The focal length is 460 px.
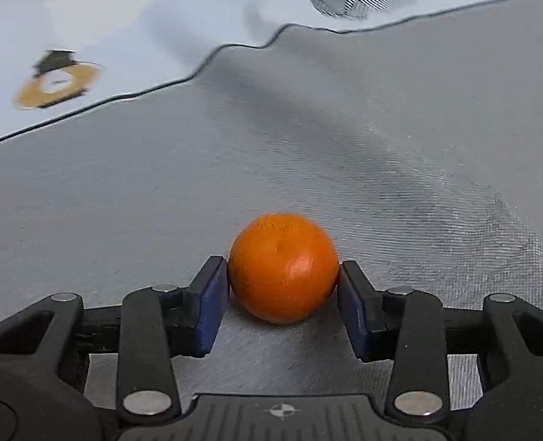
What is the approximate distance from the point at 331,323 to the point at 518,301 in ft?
0.262

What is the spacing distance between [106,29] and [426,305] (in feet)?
1.080

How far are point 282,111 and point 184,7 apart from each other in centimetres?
15.9

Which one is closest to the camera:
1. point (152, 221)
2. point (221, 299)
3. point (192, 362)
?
point (221, 299)

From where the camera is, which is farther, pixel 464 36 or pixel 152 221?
pixel 464 36

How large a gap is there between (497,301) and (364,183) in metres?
0.115

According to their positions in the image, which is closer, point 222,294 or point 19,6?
point 222,294

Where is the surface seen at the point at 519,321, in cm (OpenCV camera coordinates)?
(5.0, 2.2, 8.3)

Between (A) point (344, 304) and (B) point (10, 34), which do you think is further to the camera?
(B) point (10, 34)

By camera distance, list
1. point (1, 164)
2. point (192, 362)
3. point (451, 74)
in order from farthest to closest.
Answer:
point (451, 74) → point (1, 164) → point (192, 362)

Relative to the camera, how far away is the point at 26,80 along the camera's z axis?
285 mm

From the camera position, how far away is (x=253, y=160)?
0.218 m

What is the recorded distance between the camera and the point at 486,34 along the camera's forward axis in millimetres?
315

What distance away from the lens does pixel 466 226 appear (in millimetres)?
176

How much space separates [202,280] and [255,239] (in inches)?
1.07

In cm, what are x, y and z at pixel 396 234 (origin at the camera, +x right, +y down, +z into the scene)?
(5.1, 0.6, 18.2)

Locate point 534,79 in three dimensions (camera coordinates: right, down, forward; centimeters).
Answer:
(18.1, -9.2, 26.8)

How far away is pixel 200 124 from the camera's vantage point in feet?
0.788

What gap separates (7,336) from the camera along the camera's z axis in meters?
0.077

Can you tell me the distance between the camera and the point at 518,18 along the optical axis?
33.9 cm

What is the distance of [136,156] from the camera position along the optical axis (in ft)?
0.745

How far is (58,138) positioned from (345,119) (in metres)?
0.160

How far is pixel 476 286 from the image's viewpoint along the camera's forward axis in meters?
0.161
